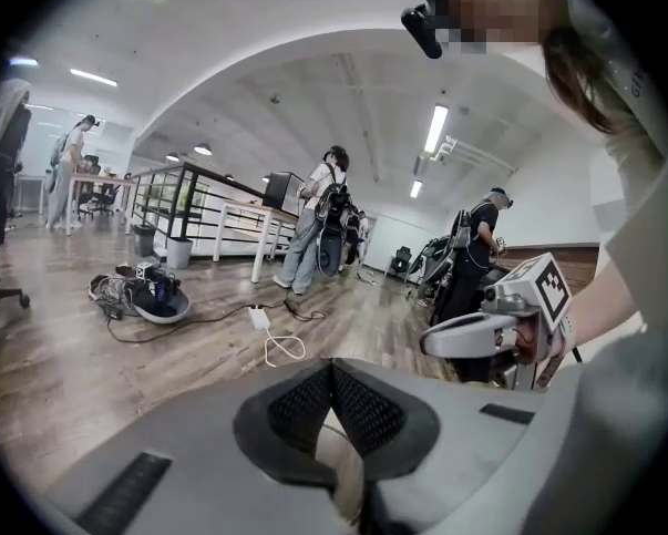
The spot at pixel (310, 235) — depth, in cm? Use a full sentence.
The depth of the spot at pixel (310, 235) is 159.1 centimetres.
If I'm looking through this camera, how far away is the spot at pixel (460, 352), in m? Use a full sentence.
Along the camera's viewing axis, the spot at pixel (460, 352) is 0.131 metres out.
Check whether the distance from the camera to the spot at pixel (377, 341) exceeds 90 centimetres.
yes
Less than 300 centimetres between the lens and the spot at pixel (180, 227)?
yes
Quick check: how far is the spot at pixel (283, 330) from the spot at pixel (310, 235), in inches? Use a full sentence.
Measured in 3D, the distance from the spot at pixel (283, 330) to the spot at pixel (310, 235) is 36.4 inches.
